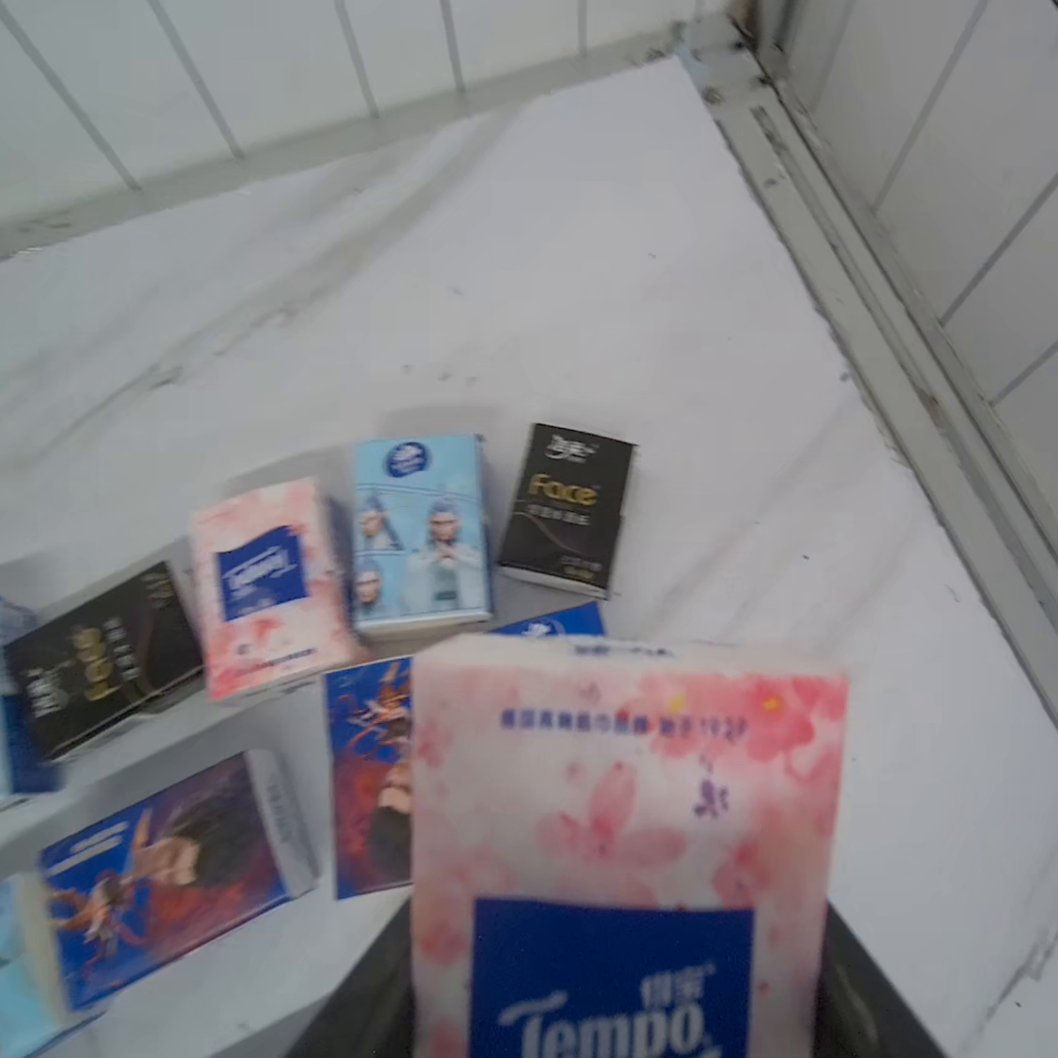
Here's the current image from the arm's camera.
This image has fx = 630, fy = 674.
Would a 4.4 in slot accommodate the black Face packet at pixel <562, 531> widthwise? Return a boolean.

true

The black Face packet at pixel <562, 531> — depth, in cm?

26.1 cm.

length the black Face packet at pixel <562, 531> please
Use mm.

About 65 mm, I think.

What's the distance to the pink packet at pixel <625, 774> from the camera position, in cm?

It's roughly 6.8 cm from the lens.

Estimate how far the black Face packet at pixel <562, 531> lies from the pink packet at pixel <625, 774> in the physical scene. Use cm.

Close to 19.8 cm.

